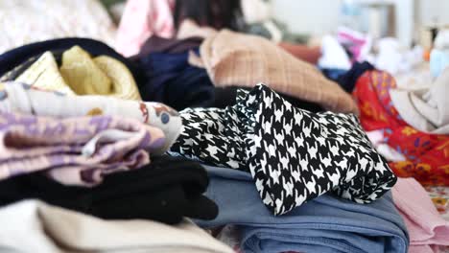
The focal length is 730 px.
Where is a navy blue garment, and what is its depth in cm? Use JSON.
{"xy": [175, 80], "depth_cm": 142.8}
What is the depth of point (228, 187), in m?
1.043
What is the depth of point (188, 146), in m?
1.050
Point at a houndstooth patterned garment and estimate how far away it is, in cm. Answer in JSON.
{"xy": [287, 149], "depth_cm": 101.0}
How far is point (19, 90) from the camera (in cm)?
90.1
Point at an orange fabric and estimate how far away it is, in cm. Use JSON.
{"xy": [269, 70], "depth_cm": 137.1}
